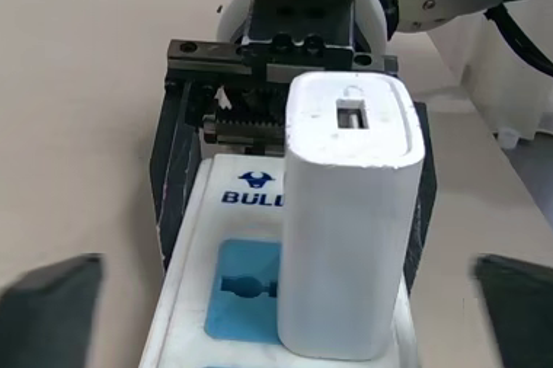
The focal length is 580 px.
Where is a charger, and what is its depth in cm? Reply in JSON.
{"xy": [347, 213], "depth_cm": 10.1}
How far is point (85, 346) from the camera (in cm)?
10.1
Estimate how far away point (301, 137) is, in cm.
10.4
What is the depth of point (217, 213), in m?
0.162
